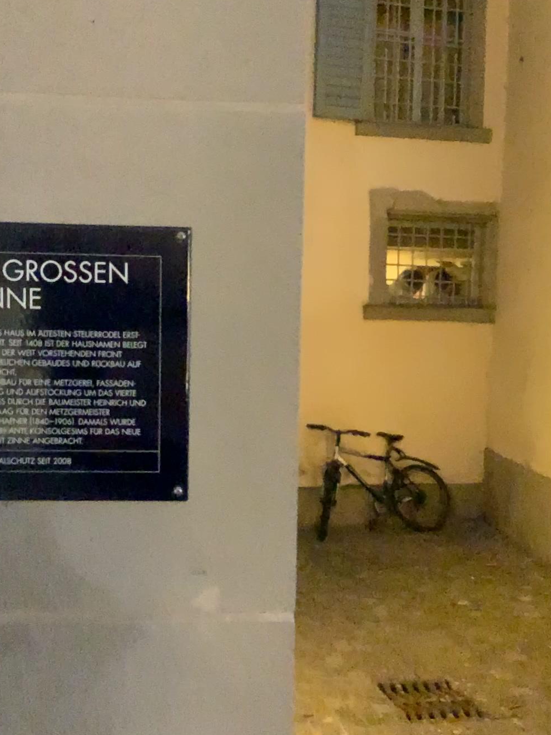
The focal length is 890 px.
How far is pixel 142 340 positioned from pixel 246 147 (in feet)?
0.72

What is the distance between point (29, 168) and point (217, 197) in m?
0.19

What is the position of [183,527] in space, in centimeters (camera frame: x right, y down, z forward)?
(-9, 16, 91)

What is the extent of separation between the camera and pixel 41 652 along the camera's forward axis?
0.90 metres

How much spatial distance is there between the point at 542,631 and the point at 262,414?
175 inches

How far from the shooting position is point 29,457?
89 cm

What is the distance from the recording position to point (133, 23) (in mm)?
886

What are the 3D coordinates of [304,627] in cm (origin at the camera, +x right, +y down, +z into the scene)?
(16, 144, 493)

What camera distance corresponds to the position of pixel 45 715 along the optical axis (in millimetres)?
901

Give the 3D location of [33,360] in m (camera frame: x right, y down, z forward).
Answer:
(-0.24, -0.01, 0.89)

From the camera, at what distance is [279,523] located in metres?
0.90

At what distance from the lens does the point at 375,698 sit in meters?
3.91

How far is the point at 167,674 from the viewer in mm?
913

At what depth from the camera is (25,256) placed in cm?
88

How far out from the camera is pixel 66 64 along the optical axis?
2.90 ft

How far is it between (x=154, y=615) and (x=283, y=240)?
1.33 feet

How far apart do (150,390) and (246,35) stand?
1.20 feet
